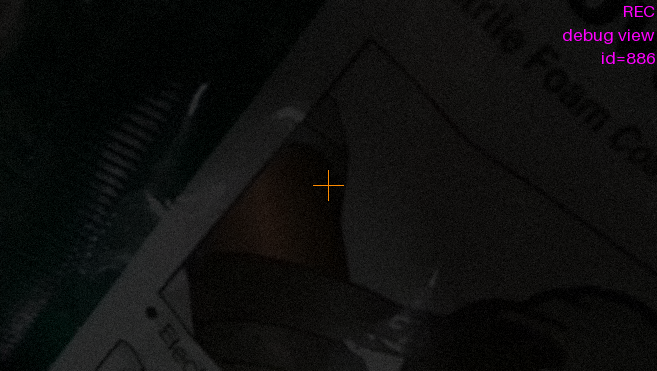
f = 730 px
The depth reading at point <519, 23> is seven centimetres.
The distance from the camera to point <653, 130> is seven centimetres.
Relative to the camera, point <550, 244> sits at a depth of eight centimetres.
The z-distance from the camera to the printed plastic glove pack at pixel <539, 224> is eight centimetres.
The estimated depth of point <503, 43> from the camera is seven centimetres.
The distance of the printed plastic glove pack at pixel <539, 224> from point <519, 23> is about two centimetres.
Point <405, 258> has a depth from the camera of eight centimetres.
